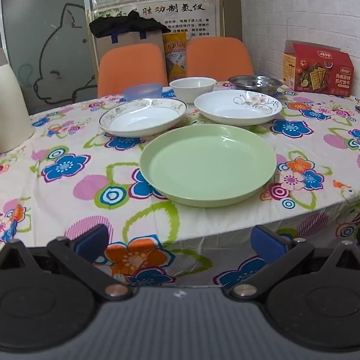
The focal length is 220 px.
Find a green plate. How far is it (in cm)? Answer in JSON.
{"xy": [208, 166], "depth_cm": 29.9}
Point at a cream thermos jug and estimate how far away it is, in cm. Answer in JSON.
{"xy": [0, 101], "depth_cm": 35.5}
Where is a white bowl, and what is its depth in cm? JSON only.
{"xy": [192, 88], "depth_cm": 46.8}
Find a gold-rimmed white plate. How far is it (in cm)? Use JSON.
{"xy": [143, 117], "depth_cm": 45.5}
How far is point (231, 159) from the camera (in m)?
0.308
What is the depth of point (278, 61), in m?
1.007
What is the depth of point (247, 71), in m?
1.059
